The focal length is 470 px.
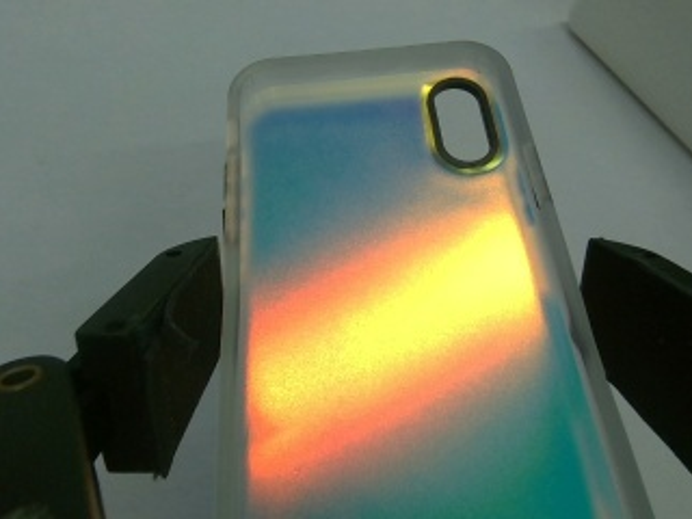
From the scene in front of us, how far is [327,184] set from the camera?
0.10m

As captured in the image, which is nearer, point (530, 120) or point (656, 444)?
point (656, 444)

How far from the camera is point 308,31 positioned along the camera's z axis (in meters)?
0.28

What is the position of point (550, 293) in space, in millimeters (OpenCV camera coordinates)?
(37, 6, 84)

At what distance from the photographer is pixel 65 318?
0.517 feet

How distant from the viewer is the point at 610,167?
26.9cm

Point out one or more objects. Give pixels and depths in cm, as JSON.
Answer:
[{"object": "case", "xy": [392, 303], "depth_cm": 8.7}]

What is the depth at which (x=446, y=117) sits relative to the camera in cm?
26.1

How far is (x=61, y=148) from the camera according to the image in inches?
7.65

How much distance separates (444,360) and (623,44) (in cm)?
32.2

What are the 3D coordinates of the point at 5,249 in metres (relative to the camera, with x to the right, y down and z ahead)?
(-0.120, -0.003, 0.166)

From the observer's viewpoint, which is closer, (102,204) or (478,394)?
(478,394)

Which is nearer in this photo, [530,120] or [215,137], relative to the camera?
[215,137]

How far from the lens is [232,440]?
81mm

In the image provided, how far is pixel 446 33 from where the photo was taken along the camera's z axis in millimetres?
310

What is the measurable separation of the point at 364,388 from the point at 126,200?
0.481ft

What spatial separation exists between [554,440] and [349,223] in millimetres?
52

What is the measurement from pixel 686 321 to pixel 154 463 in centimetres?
8.9
